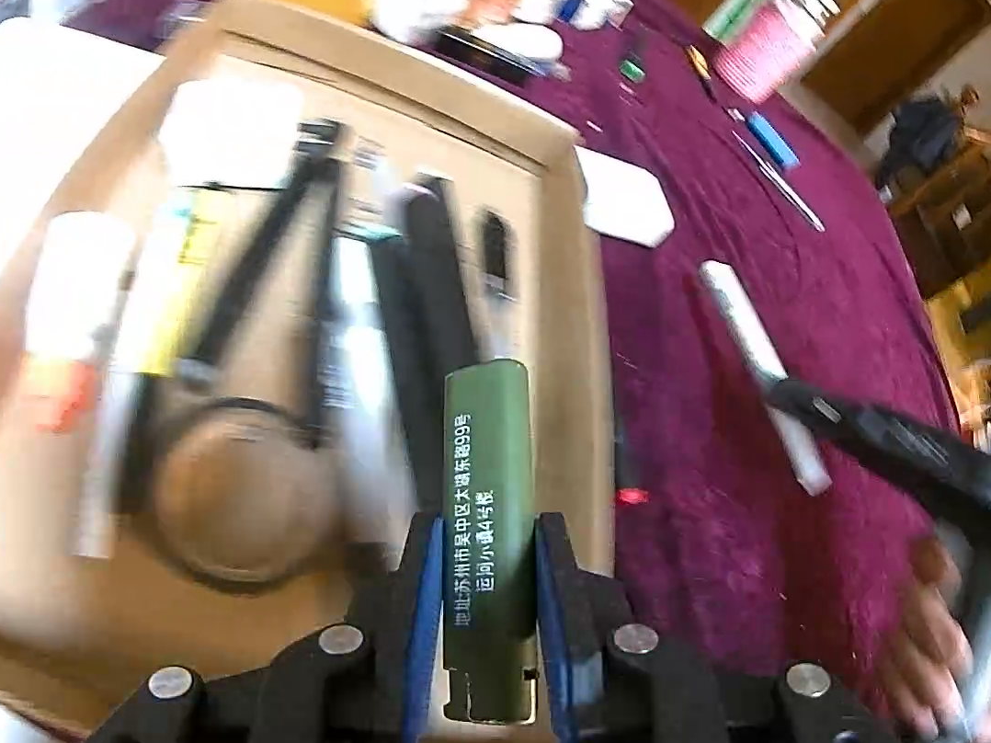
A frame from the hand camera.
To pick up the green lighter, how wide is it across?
Something like 1.7 cm.
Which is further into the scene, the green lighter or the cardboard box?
The cardboard box is further.
